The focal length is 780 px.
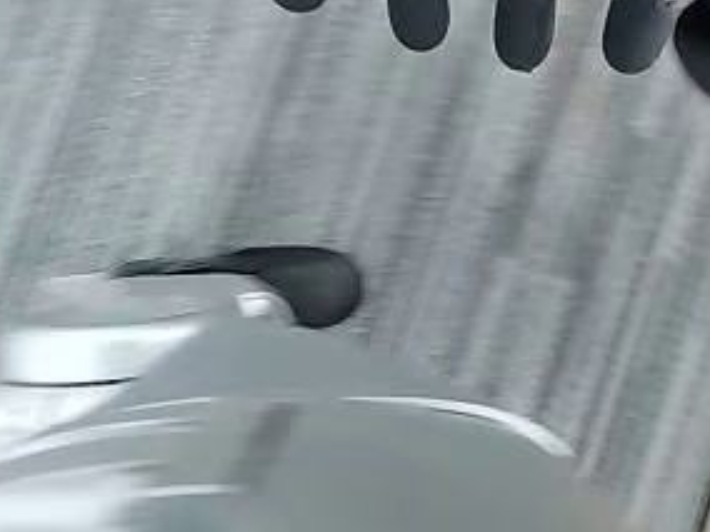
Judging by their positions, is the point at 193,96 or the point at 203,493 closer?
the point at 203,493

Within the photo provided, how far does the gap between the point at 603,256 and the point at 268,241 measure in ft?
0.912

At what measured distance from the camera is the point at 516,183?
63.1 centimetres

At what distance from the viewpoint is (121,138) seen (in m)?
0.598

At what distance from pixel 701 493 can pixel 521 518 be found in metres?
0.600

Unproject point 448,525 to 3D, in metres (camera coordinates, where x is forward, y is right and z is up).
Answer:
(0.155, 0.019, -0.052)

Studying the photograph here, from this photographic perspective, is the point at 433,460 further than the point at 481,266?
No

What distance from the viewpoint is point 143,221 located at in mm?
603

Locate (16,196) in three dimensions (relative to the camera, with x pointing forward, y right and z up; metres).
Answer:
(0.594, -0.235, 0.050)

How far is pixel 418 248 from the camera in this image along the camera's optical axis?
24.61 inches

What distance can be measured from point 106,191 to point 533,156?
0.329m

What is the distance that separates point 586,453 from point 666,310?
14.2 cm

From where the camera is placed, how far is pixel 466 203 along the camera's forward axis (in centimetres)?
62.7

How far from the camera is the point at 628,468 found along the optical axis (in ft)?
2.160

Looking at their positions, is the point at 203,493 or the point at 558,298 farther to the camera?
the point at 558,298

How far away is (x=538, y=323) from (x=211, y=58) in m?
0.331

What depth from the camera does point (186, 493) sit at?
6.68 inches

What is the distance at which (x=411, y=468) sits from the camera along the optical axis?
0.173 metres

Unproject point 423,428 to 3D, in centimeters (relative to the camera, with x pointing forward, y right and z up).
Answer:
(18.8, 1.7, -3.9)

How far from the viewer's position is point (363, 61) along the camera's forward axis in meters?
0.612

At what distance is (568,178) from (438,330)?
0.552ft
